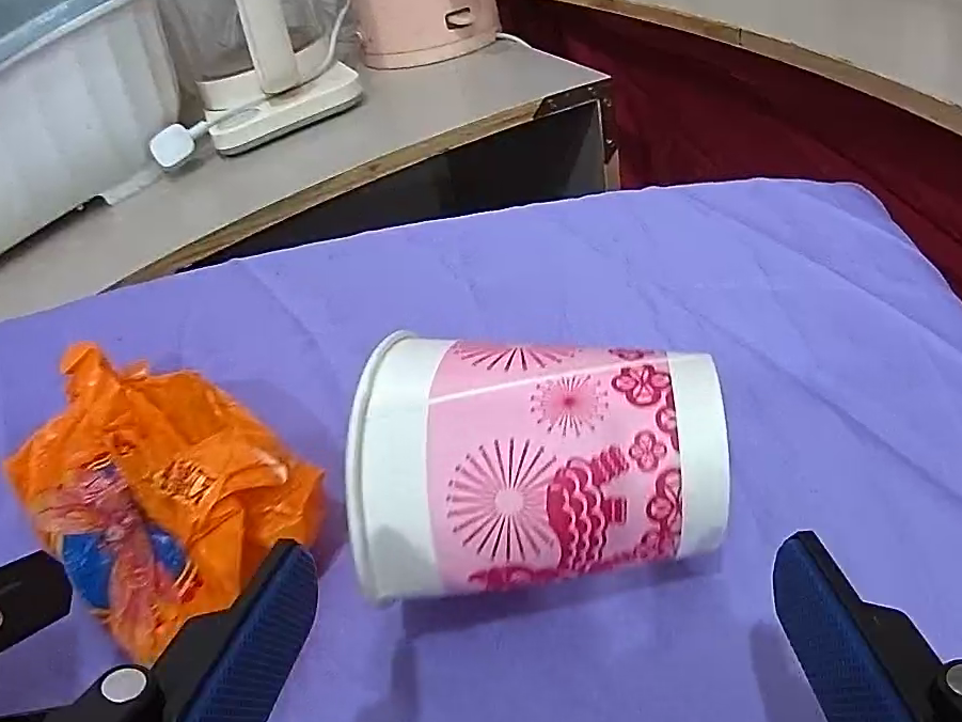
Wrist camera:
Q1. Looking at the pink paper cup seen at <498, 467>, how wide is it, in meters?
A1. It's about 0.057 meters across.

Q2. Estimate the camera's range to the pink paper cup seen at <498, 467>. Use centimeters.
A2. 14.2 centimeters from the camera.

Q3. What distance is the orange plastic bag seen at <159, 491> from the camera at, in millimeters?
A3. I'd estimate 172 millimeters.

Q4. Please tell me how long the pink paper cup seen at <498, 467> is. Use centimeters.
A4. Somewhere around 8.5 centimeters.

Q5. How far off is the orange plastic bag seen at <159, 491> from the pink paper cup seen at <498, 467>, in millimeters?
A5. About 111 millimeters.

